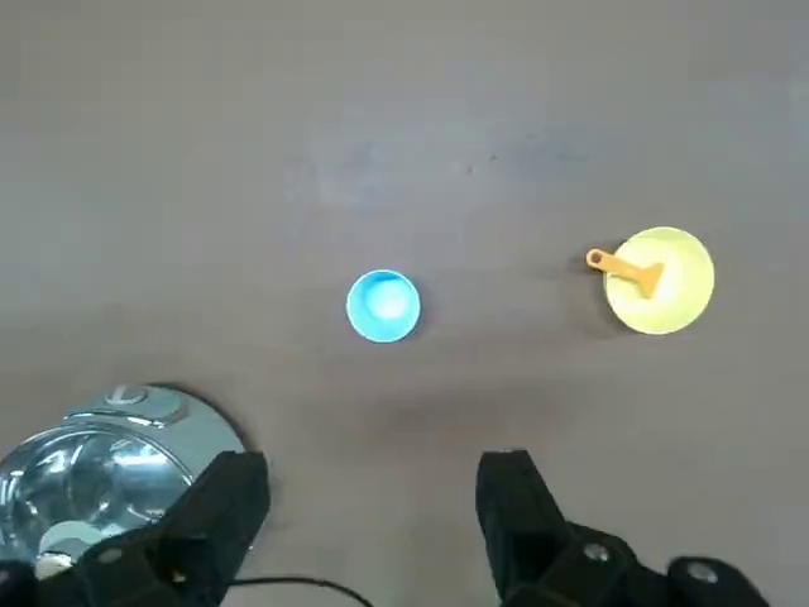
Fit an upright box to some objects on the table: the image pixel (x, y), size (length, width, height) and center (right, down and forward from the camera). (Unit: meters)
1. yellow bowl: [685, 287]; [0.114, 0.111, 0.041]; [0.292, -0.026, 0.560] m
2. blue cup: [382, 305]; [0.078, 0.077, 0.053]; [-0.023, -0.001, 0.568] m

